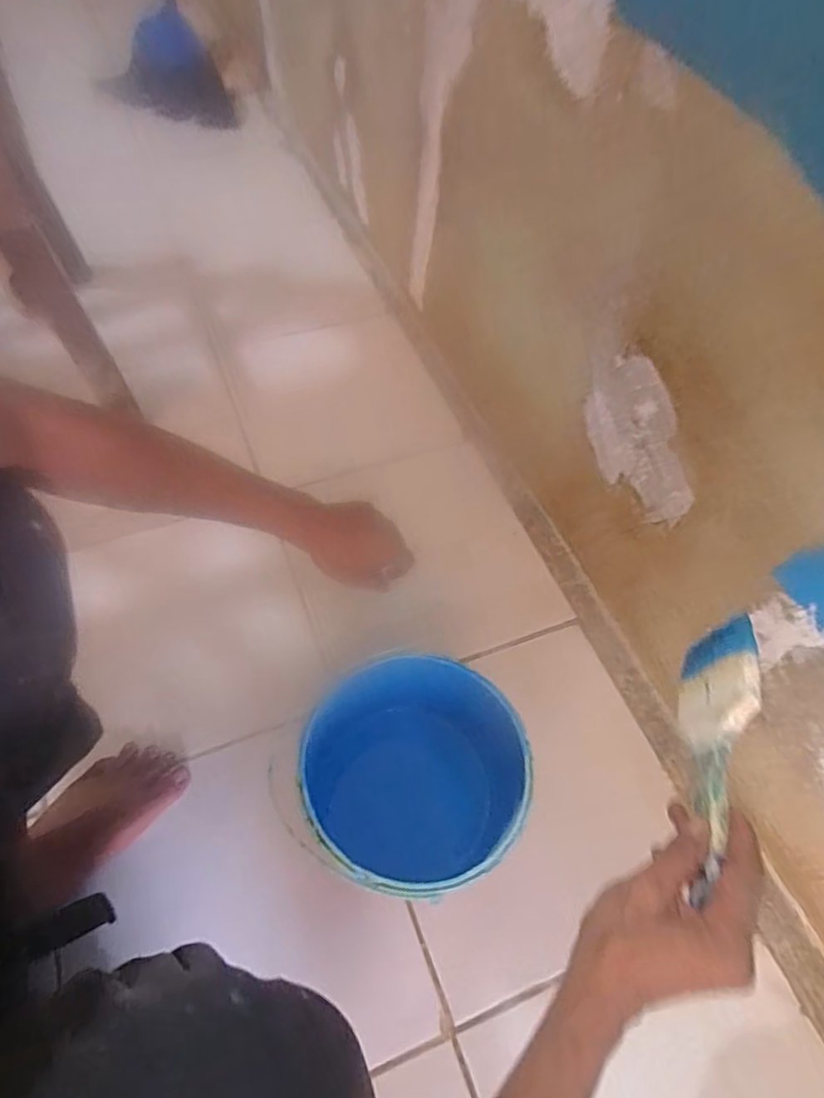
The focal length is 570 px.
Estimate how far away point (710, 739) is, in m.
0.39
